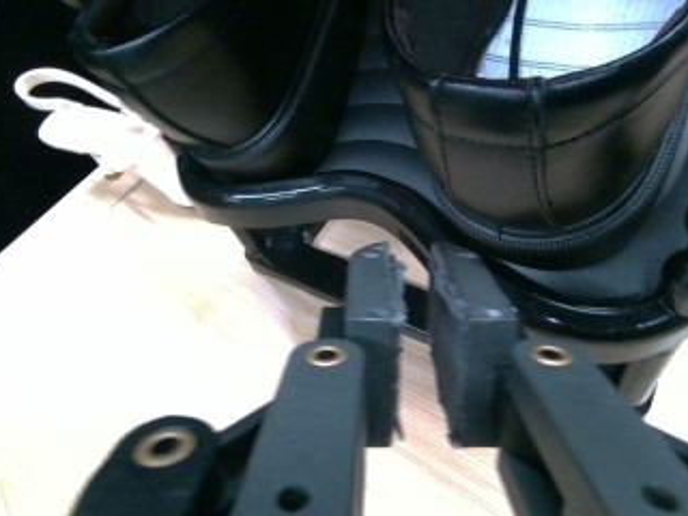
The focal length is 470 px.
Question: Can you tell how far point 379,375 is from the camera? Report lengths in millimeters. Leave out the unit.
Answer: 83

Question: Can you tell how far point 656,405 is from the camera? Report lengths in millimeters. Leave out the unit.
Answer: 220

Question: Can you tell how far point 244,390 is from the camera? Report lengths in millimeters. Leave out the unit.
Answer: 294

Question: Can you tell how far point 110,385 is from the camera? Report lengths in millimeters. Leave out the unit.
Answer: 328

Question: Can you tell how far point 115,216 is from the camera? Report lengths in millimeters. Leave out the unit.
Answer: 442

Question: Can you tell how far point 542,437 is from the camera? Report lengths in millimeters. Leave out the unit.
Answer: 60

